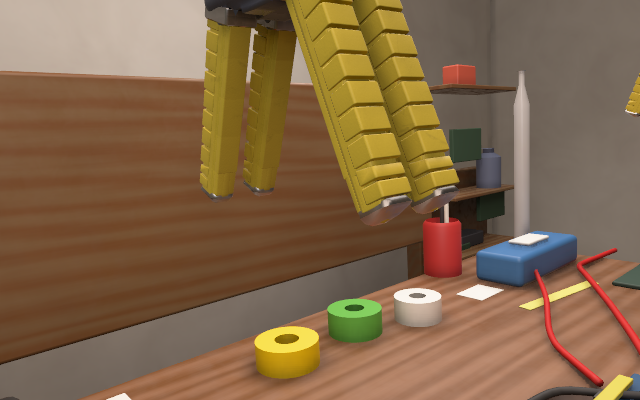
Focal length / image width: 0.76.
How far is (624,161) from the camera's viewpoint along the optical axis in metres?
2.915

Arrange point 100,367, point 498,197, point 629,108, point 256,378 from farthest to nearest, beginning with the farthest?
point 498,197 > point 100,367 > point 256,378 > point 629,108

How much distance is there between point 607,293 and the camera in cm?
113.4

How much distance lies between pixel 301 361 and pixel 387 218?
2.250ft

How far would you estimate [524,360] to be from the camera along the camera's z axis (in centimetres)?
83.1

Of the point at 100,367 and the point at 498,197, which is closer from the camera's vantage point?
the point at 100,367

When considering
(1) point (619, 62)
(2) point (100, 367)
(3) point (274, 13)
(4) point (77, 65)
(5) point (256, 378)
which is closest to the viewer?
(3) point (274, 13)

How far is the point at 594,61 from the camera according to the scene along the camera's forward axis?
9.744 ft

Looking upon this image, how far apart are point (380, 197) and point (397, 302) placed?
0.882 m

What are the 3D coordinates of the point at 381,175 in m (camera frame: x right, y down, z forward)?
(0.023, -0.009, 0.180)

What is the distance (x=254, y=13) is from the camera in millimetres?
240

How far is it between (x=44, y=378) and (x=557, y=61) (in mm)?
3245

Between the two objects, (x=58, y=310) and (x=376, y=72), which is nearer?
(x=376, y=72)

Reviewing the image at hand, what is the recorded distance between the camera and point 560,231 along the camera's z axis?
325.1 centimetres

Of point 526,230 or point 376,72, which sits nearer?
point 376,72

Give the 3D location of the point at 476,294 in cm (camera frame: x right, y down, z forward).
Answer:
(37.6, 22.7, 117.0)

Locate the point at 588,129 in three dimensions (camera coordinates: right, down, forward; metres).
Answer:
(1.677, -0.440, 3.043)

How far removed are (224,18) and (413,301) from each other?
0.852 metres

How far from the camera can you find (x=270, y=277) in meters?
1.321

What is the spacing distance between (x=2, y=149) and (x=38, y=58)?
35.29 inches

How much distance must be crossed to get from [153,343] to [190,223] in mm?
1018

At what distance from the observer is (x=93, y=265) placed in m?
1.019

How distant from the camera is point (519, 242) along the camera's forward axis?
1298mm
